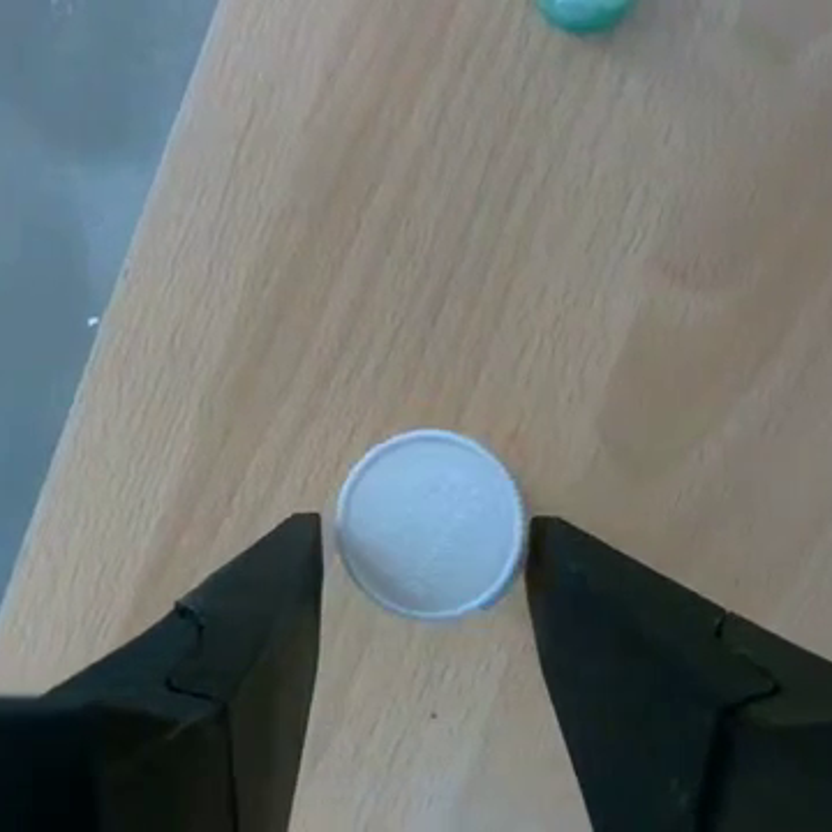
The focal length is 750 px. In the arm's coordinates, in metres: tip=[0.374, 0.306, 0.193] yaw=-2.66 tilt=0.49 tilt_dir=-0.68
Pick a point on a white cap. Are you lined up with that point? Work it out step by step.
White cap: at (428, 511)
Going straight down, the gripper lands at: (439, 552)
Gap right in the image ≈ 0.000 m
Gap up in the image ≈ 0.007 m
Image right, in the arm's axes = (cos(yaw), sin(yaw)) = (cos(-2.66), sin(-2.66)) = (-0.886, -0.463)
Image up, in the arm's axes = (-sin(yaw), cos(yaw)) = (0.463, -0.886)
Move = gap right · image right + gap up · image up = 0.000 · (-0.886, -0.463) + 0.007 · (0.463, -0.886) = (0.003, -0.006) m
Target = tip + move = (0.374, 0.306) + (0.003, -0.006) = (0.377, 0.300) m
Distance to move = √(0.003² + (-0.006)²) = 0.007 m
Lined up (within 0.02 m)? 0.007 < 0.02, so yes
